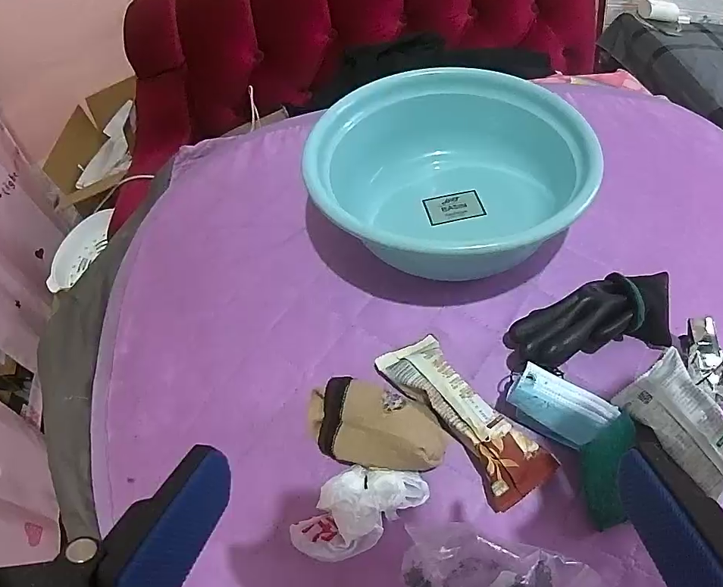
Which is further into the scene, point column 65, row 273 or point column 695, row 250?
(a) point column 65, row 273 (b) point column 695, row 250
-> (a)
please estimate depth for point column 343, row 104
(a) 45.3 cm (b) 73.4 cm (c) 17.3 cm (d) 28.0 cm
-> (a)
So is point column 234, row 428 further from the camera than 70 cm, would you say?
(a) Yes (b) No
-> (b)
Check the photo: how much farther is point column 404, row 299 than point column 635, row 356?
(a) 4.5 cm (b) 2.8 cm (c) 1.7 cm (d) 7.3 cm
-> (d)
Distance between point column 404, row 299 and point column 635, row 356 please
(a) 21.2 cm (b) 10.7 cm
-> (a)
